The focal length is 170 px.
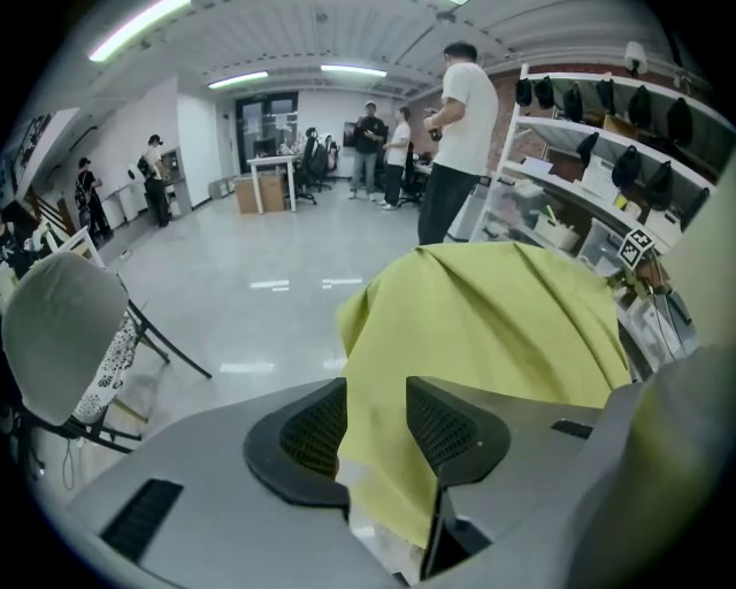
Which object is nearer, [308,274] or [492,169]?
[308,274]

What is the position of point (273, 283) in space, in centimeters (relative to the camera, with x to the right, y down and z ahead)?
(-70.1, -6.4, 111.6)

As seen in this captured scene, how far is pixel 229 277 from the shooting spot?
1103 millimetres

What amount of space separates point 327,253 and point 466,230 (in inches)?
66.74

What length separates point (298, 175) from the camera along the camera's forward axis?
7.162 feet

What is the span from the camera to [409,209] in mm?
2857

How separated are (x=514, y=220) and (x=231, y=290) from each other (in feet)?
7.006

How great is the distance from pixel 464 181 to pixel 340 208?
6.501 ft

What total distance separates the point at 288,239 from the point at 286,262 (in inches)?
17.04

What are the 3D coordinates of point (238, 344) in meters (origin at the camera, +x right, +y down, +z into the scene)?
(-0.703, 0.271, 0.755)

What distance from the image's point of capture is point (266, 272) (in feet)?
3.917

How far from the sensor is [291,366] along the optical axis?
731 millimetres

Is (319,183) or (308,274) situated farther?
(319,183)

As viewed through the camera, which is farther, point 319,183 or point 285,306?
point 319,183

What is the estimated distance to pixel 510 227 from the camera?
3.742ft

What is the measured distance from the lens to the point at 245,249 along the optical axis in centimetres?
140.7

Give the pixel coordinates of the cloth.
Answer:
[493, 335]

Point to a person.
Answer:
(460,138)

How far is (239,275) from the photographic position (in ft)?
3.724
